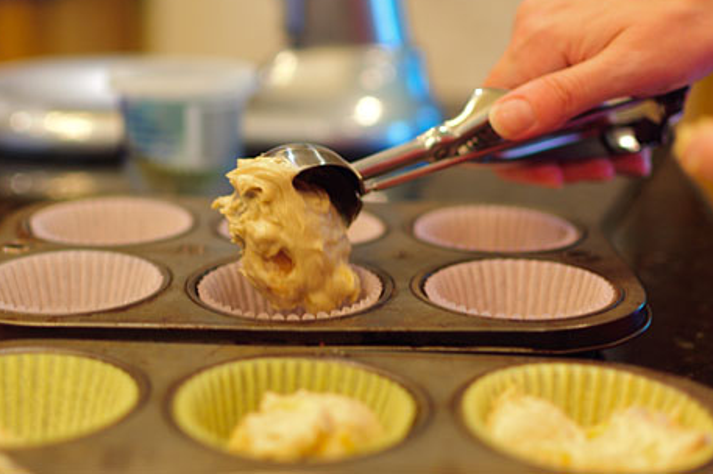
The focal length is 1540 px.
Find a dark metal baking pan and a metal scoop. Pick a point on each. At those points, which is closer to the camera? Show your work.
Dark metal baking pan: at (350, 329), depth: about 49.6 cm
Metal scoop: at (481, 147), depth: about 55.8 cm
Compare the depths: 49.6 < 55.8
Closer to the camera: dark metal baking pan
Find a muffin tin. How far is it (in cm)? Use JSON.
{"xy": [381, 253], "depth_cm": 57.3}
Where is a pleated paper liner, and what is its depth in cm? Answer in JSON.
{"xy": [13, 401], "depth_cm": 47.1}
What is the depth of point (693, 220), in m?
0.68
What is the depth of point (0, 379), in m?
0.47
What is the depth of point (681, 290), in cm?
58.5
